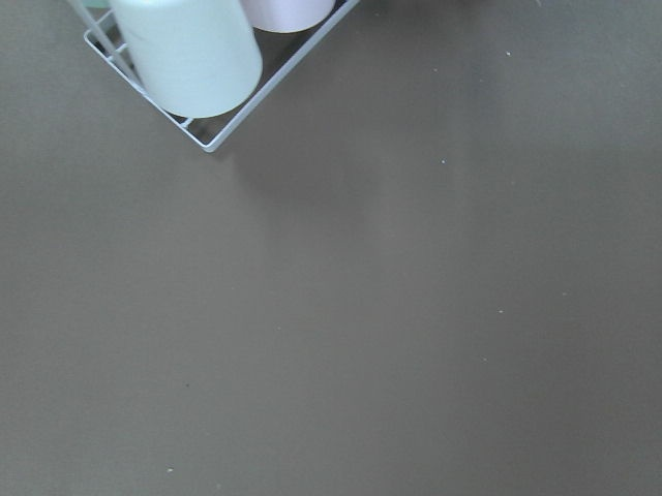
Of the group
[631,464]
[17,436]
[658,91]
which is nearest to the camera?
[17,436]

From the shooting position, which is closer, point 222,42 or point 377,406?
point 222,42

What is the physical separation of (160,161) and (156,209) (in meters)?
0.038

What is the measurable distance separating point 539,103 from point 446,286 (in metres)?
0.173

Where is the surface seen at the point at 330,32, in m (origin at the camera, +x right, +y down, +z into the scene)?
(-0.001, -0.180, 0.395)

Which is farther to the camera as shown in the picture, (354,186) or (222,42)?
(354,186)

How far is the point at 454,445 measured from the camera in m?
0.370

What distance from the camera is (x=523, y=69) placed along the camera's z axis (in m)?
0.402

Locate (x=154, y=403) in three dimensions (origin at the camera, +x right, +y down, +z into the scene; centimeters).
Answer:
(-13.2, 11.4, 36.0)

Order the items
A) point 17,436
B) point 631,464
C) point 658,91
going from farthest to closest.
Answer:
point 658,91 > point 631,464 > point 17,436

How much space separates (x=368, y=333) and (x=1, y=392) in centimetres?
27.7

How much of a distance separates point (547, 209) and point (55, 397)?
16.08 inches

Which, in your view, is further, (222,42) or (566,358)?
(566,358)

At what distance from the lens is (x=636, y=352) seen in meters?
0.385

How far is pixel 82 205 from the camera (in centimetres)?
37.0

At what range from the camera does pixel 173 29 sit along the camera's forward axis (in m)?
0.240

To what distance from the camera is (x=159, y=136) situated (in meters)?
0.379

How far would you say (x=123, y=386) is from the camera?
35.9 cm

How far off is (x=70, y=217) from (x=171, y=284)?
93 mm

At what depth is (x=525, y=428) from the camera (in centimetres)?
37.4

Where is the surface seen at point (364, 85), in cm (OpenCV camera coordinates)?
(2.7, -13.5, 39.3)

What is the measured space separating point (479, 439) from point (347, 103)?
28.5 centimetres

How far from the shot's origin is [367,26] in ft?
1.304
